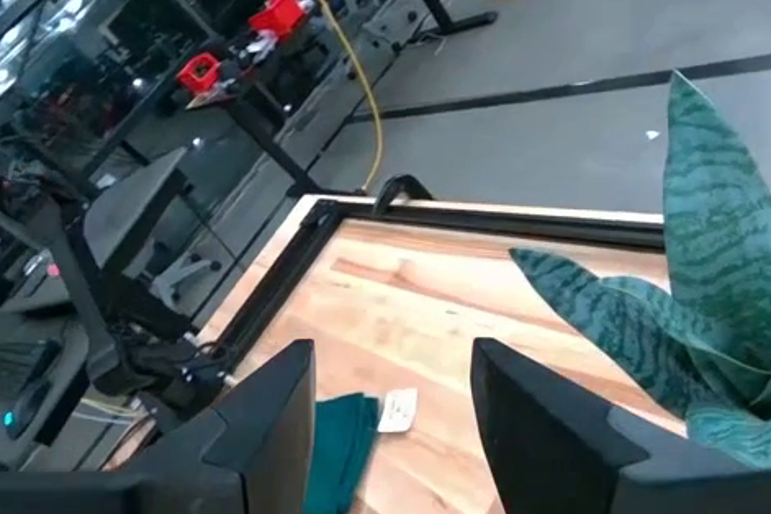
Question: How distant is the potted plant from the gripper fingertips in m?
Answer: 0.227

